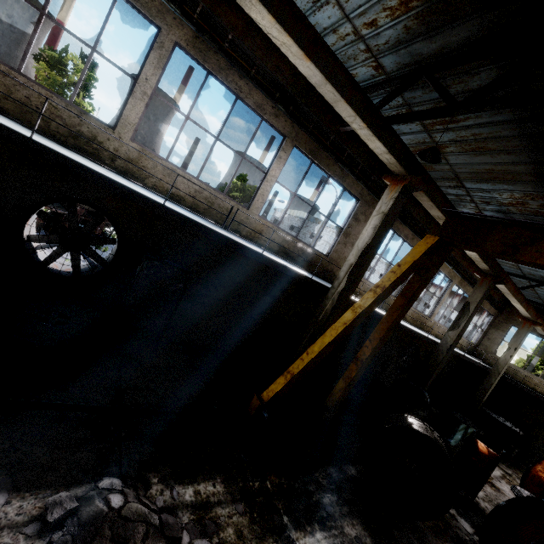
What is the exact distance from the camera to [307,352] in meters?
7.04

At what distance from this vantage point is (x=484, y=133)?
7164 mm

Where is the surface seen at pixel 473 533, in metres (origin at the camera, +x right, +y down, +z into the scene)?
(5.62, 7.27, 7.57)

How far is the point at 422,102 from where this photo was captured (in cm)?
723

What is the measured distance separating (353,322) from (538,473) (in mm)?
12200

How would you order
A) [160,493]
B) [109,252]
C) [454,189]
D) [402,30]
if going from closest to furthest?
[160,493] → [402,30] → [454,189] → [109,252]

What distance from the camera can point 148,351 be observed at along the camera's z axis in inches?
308

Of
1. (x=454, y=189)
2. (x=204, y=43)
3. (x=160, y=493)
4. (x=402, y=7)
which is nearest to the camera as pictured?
(x=160, y=493)

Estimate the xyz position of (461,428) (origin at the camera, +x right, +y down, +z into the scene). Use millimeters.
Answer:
(8627, 7121, 12352)

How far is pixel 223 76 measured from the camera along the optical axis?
24.0 ft

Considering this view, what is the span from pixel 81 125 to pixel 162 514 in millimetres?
7847

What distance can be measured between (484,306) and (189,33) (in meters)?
23.3

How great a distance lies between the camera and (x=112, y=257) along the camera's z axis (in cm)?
757

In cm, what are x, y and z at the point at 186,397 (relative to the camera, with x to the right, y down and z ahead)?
(-214, 315, 683)

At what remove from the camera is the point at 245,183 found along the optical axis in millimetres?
25016

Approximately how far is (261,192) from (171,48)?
4208 mm

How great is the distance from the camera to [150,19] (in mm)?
6301

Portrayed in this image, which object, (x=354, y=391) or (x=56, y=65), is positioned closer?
(x=354, y=391)

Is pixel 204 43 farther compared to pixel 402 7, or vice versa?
pixel 204 43

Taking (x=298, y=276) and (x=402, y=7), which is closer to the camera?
(x=402, y=7)

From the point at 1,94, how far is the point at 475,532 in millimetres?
15863

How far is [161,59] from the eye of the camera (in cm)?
659

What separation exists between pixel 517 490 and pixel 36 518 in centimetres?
1381
